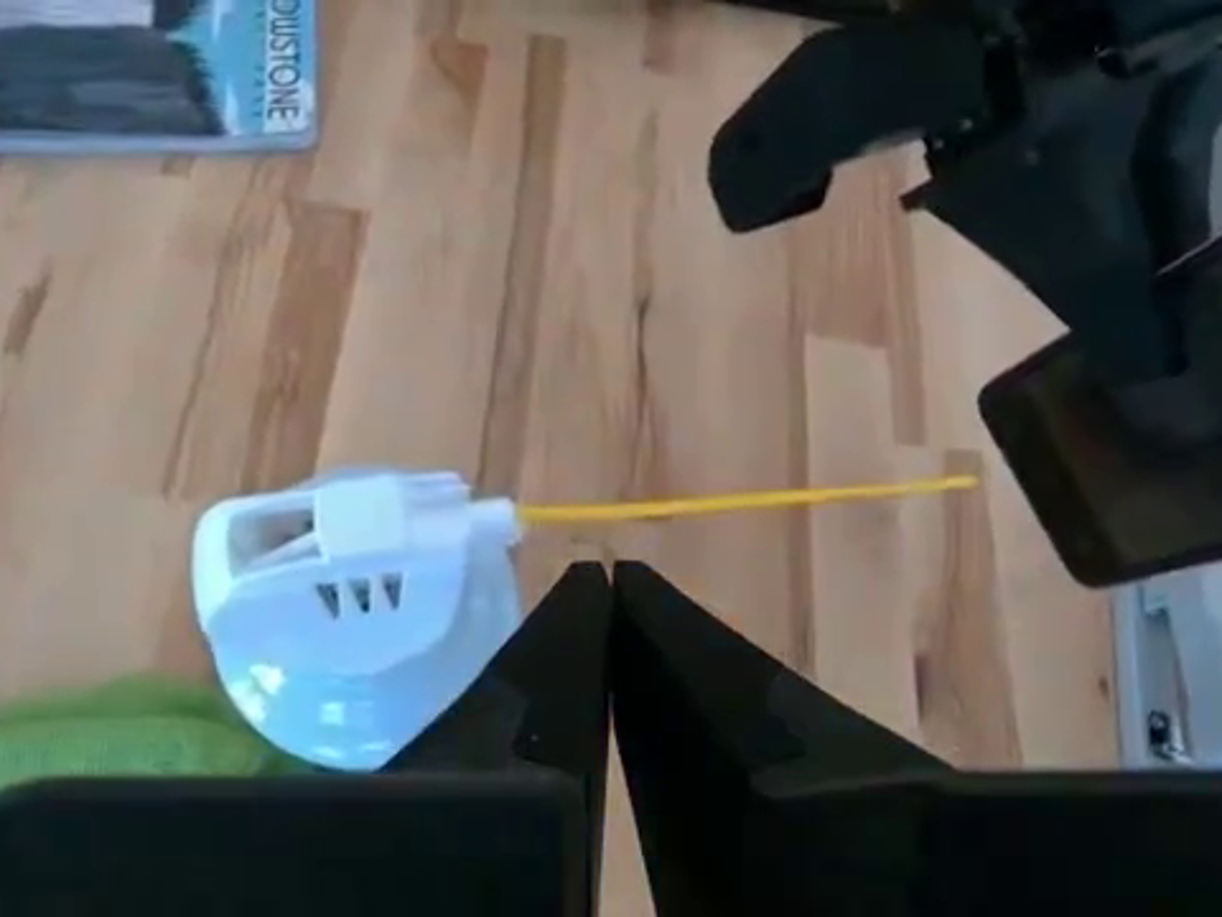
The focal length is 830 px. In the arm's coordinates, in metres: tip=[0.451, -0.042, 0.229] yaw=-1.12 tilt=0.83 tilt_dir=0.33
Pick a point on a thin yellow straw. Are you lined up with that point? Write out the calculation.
Thin yellow straw: at (747, 500)
Going straight down, the gripper lands at: (476, 772)
Offset right in the picture ≈ 0.117 m
Offset up in the picture ≈ 0.115 m
Picture right, in the arm's axes = (cos(yaw), sin(yaw)) = (cos(-1.12), sin(-1.12)) = (0.436, -0.900)
Picture up, in the arm's axes = (-sin(yaw), cos(yaw)) = (0.900, 0.436)
Move = offset right × picture right + offset up × picture up = 0.117 × (0.436, -0.900) + 0.115 × (0.900, 0.436) = (0.155, -0.055) m
Target = tip + move = (0.451, -0.042) + (0.155, -0.055) = (0.606, -0.097) m
Length of the move = √(0.155² + (-0.055)²) = 0.164 m
Lined up (within 0.02 m)? 0.164 ≥ 0.02, so no
